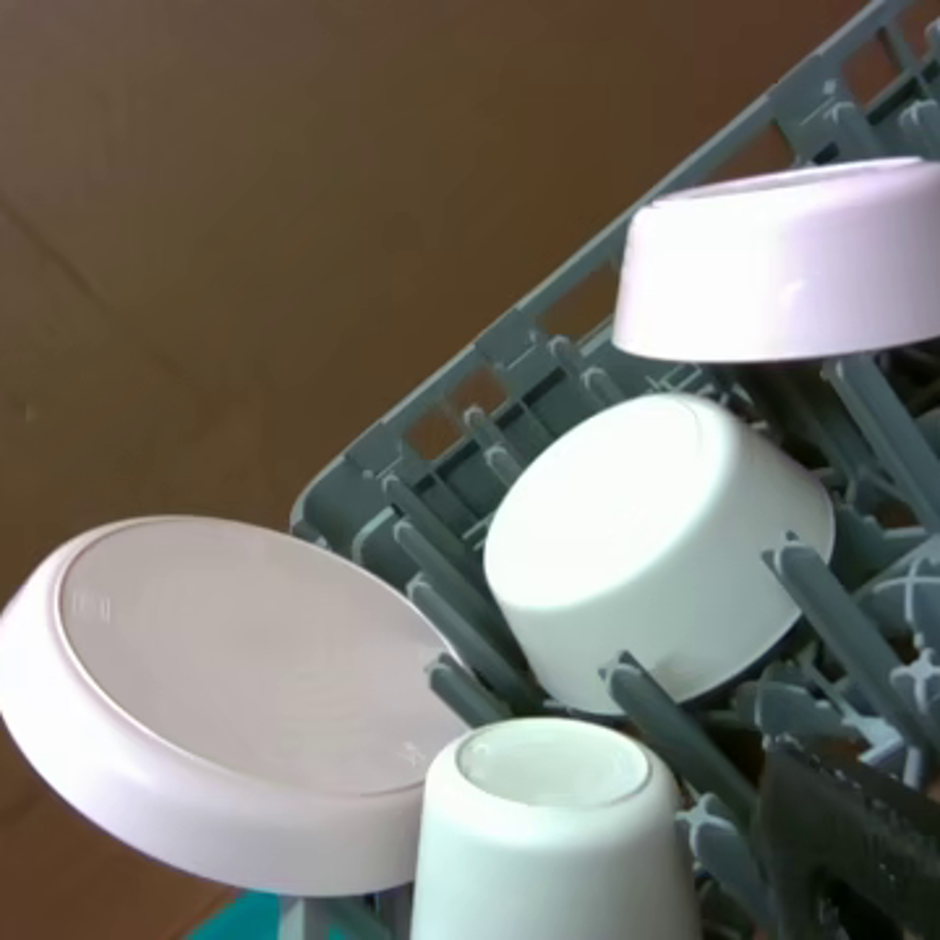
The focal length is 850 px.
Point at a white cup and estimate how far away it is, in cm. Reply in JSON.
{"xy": [554, 860], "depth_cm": 16.9}
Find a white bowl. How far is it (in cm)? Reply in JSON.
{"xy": [641, 518], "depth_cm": 25.5}
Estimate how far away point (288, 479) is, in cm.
63.8
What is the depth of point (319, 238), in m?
0.573
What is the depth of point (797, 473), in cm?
26.8
